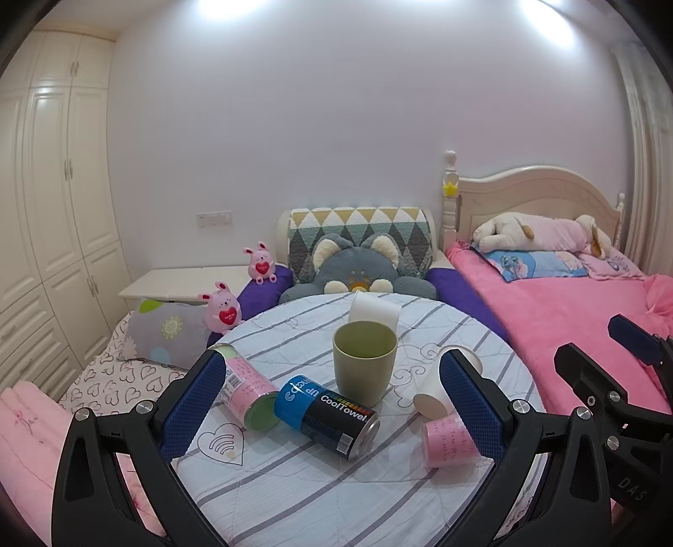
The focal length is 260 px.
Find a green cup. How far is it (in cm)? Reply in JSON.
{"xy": [365, 364], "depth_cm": 26.9}
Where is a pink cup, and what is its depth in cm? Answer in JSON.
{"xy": [449, 440], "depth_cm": 20.0}
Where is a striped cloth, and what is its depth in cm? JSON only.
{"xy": [295, 488], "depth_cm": 20.4}
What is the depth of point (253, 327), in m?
0.496
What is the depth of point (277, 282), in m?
1.034
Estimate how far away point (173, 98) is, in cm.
104.9
